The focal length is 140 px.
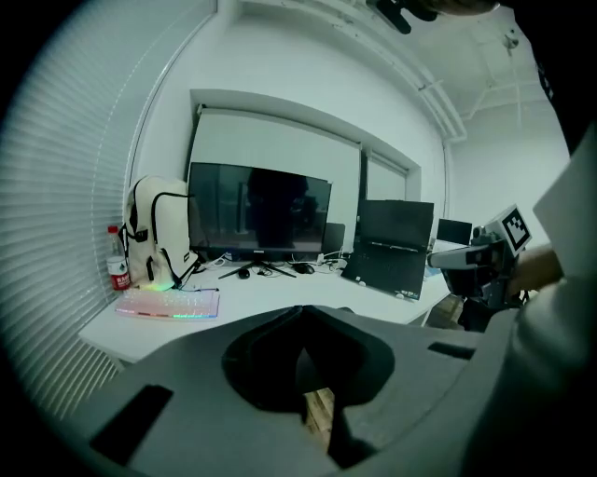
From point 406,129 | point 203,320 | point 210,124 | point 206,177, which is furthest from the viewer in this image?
point 406,129

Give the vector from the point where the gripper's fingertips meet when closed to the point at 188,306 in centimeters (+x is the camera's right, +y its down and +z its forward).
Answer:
(-30.7, 13.4, 19.5)

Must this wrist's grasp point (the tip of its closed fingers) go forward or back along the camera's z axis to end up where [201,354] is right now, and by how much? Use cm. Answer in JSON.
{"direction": "back", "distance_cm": 6.6}

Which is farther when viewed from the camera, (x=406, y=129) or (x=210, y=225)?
(x=406, y=129)

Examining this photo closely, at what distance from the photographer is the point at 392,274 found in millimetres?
556

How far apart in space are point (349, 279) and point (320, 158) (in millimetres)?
869

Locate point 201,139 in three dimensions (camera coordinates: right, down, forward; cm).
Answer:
(-62.3, -63.6, 69.3)

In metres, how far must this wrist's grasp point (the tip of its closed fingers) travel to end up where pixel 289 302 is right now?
0.38

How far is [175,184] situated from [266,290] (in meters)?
0.54

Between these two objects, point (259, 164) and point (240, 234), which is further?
point (259, 164)

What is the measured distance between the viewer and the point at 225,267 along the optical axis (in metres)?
0.63

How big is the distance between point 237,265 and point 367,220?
721mm

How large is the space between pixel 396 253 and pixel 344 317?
0.71 m

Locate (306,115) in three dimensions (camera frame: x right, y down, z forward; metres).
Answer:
(0.054, -0.876, 0.818)

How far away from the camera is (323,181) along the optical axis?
0.63 metres

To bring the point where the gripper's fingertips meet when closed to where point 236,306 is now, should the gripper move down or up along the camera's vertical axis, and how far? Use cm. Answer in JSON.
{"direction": "down", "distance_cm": 15.9}

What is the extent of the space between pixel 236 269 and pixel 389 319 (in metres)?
0.65

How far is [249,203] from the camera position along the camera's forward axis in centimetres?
55.7

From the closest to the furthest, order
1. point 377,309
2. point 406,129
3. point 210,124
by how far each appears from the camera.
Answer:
point 377,309
point 210,124
point 406,129

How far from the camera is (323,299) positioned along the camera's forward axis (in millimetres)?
480

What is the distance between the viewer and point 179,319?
267mm

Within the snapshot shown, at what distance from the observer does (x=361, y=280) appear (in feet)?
1.97

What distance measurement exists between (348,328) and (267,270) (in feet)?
2.08

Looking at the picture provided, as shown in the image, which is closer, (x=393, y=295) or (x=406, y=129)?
(x=393, y=295)

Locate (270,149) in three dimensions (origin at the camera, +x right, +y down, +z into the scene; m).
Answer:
(-0.194, -0.596, 0.851)

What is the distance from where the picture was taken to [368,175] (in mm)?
1221

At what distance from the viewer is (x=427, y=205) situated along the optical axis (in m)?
0.48
